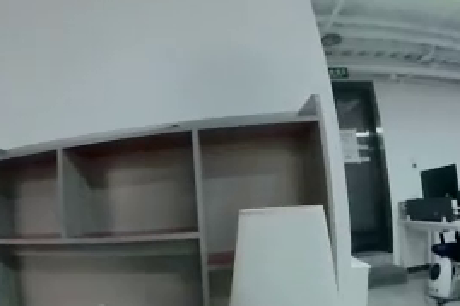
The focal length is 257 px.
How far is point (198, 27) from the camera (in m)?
0.65
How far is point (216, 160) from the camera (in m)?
0.63
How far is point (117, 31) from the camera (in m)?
0.67
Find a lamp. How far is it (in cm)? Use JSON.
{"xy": [289, 278], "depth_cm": 28.2}
